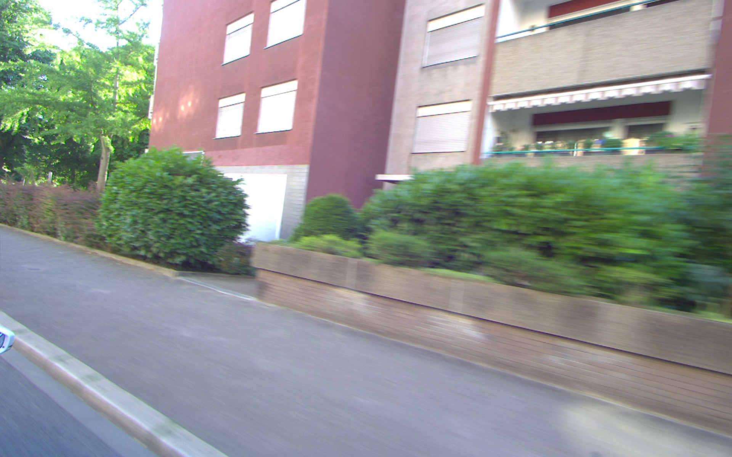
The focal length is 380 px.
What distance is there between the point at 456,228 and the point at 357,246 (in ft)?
4.92

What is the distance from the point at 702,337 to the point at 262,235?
10.9m

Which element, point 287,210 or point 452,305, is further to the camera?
point 287,210

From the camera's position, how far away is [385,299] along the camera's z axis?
4.98 metres

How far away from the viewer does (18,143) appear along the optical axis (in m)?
31.7

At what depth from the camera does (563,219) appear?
4154 millimetres

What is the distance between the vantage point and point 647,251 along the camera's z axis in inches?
154

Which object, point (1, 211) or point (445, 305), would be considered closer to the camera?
point (445, 305)

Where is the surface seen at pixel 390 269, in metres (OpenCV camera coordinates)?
(0.31, 0.39, 4.90)

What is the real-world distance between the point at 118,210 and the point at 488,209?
25.8 ft

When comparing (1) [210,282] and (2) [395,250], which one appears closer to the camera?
(2) [395,250]

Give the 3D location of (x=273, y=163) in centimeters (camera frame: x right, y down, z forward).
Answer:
(-297, -229, 1190)

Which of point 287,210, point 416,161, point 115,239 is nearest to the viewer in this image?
point 115,239

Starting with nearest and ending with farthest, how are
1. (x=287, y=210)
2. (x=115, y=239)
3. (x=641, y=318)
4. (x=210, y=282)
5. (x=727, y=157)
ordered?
(x=641, y=318) < (x=727, y=157) < (x=210, y=282) < (x=115, y=239) < (x=287, y=210)

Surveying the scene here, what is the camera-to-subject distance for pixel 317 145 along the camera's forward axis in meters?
10.8

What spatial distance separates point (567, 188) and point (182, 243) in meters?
6.80

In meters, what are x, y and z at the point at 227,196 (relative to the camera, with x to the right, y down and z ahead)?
(-3.14, -0.92, 8.41)

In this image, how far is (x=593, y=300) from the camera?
13.5ft

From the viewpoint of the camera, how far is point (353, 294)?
528 cm

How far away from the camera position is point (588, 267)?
14.2 feet

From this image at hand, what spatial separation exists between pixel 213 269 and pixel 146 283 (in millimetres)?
2458

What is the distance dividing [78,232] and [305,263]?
7406 mm

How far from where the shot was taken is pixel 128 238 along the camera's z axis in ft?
25.7
